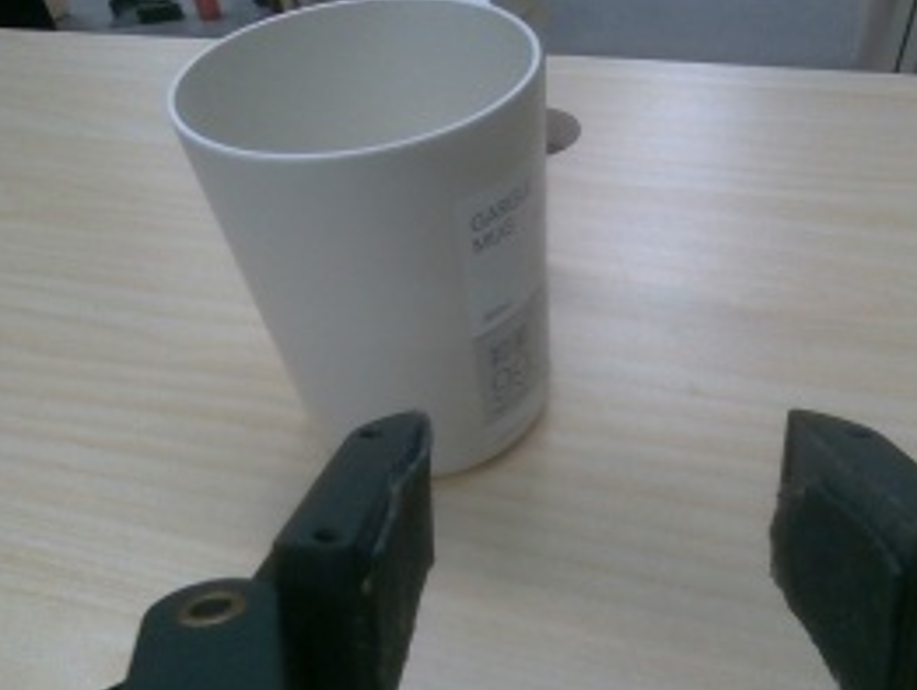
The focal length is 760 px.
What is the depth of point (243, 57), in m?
0.170
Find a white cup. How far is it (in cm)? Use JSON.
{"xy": [355, 110], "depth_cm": 19.2}
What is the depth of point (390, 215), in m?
0.142
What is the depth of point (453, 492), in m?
0.203
